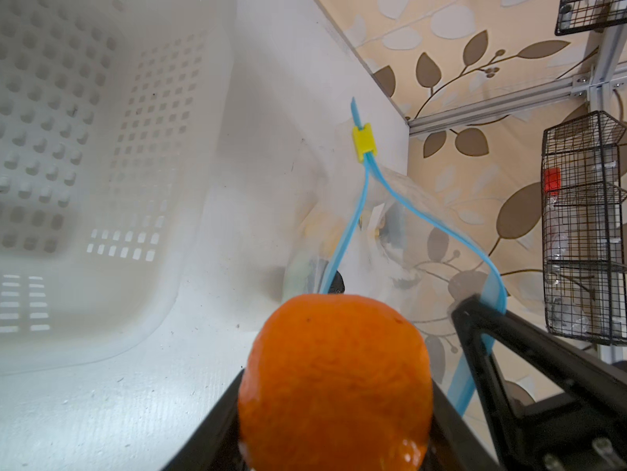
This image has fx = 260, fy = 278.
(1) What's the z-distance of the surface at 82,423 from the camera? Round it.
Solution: Looks like 9 inches.
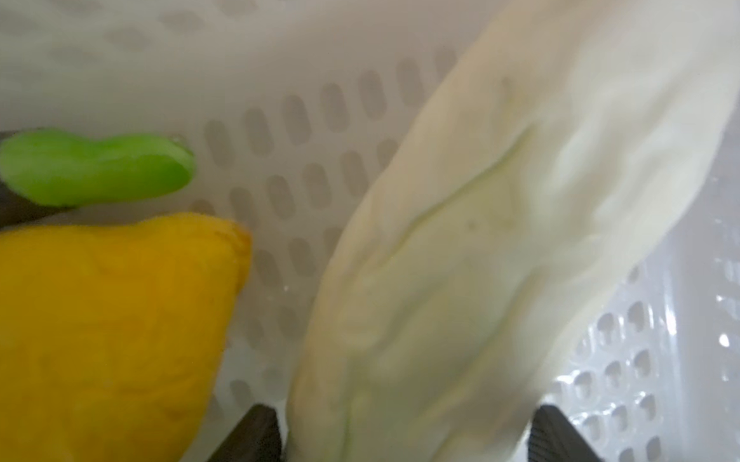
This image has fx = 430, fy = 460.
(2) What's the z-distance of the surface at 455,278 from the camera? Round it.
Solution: Looks like 3 inches.
